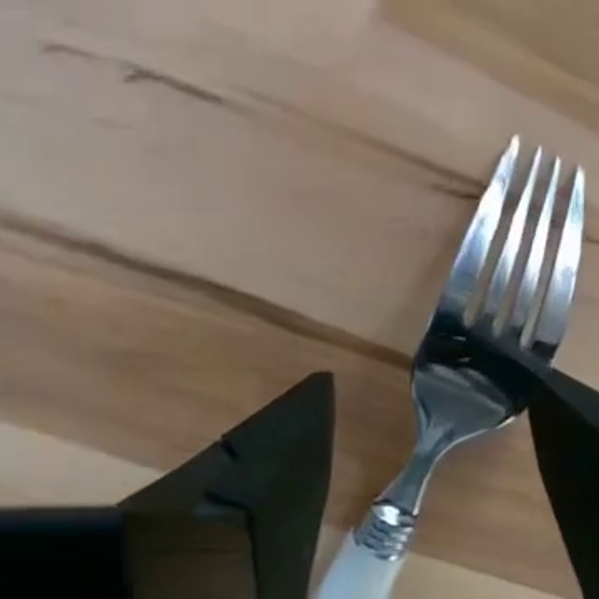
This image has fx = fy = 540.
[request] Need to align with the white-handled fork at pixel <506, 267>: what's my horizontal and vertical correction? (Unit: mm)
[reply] right by 11 millimetres / up by 28 millimetres
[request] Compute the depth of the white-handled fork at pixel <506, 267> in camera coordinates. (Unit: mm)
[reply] about 95 millimetres
